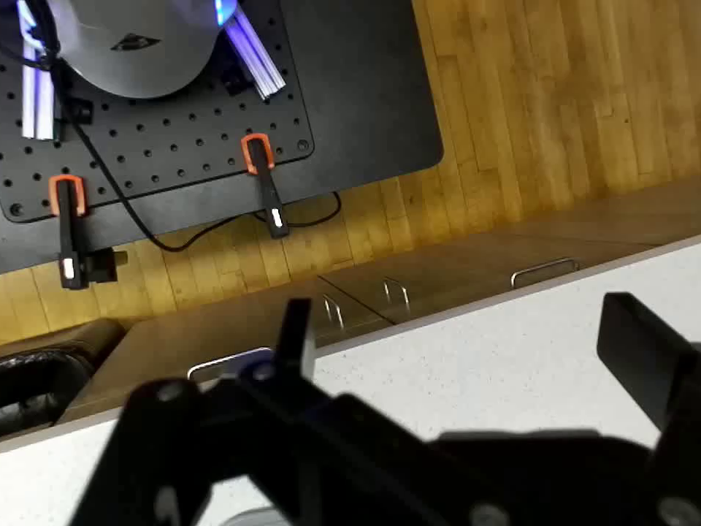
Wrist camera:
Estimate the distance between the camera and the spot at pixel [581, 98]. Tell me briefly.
Roughly 154.6 cm.
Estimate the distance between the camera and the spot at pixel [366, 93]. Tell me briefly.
Roughly 56.9 cm.
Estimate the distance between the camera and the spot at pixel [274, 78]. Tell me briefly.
Roughly 53.1 cm.
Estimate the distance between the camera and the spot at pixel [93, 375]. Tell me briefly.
Roughly 86.5 cm.
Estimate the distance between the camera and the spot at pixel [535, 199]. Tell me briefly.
Roughly 154.2 cm.
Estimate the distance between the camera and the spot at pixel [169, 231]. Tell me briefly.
Roughly 54.3 cm.
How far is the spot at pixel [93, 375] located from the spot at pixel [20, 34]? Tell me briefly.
~55.9 cm
